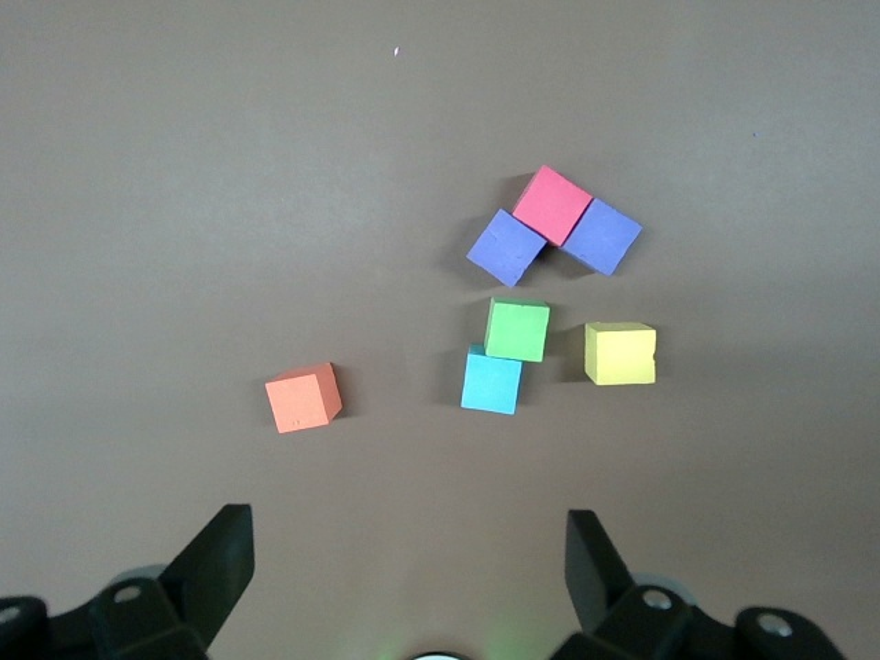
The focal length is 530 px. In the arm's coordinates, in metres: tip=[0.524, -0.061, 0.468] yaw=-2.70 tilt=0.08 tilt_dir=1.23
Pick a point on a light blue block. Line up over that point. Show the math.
Light blue block: at (490, 391)
Where the gripper would land: (458, 330)
Gap right in the image ≈ 0.036 m
Gap up in the image ≈ -0.060 m
Image right, in the arm's axes = (cos(yaw), sin(yaw)) = (cos(-2.70), sin(-2.70)) = (-0.904, -0.427)
Image up, in the arm's axes = (-sin(yaw), cos(yaw)) = (0.427, -0.904)
Move = gap right × image right + gap up × image up = 0.036 × (-0.904, -0.427) + (-0.060) × (0.427, -0.904) = (-0.058, 0.039) m
Target = tip + move = (0.524, -0.061) + (-0.058, 0.039) = (0.466, -0.022) m
Length of the move = √((-0.058)² + 0.039²) = 0.070 m
Lined up before the move (within 0.02 m)? 0.070 ≥ 0.02, so no
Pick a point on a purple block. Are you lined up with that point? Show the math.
Purple block: at (509, 246)
Where the gripper would land: (458, 330)
Gap right in the image ≈ 0.057 m
Gap up in the image ≈ 0.096 m
Image right, in the arm's axes = (cos(yaw), sin(yaw)) = (cos(-2.70), sin(-2.70)) = (-0.904, -0.427)
Image up, in the arm's axes = (-sin(yaw), cos(yaw)) = (0.427, -0.904)
Move = gap right × image right + gap up × image up = 0.057 × (-0.904, -0.427) + 0.096 × (0.427, -0.904) = (-0.011, -0.111) m
Target = tip + move = (0.524, -0.061) + (-0.011, -0.111) = (0.513, -0.172) m
Length of the move = √((-0.011)² + (-0.111)²) = 0.112 m
Lined up (within 0.02 m)? 0.112 ≥ 0.02, so no
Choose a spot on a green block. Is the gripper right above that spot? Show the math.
Green block: at (517, 322)
Where the gripper would land: (458, 330)
Gap right in the image ≈ 0.066 m
Gap up in the image ≈ 0.015 m
Image right, in the arm's axes = (cos(yaw), sin(yaw)) = (cos(-2.70), sin(-2.70)) = (-0.904, -0.427)
Image up, in the arm's axes = (-sin(yaw), cos(yaw)) = (0.427, -0.904)
Move = gap right × image right + gap up × image up = 0.066 × (-0.904, -0.427) + 0.015 × (0.427, -0.904) = (-0.053, -0.042) m
Target = tip + move = (0.524, -0.061) + (-0.053, -0.042) = (0.471, -0.103) m
Length of the move = √((-0.053)² + (-0.042)²) = 0.068 m
Lined up (within 0.02 m)? 0.068 ≥ 0.02, so no
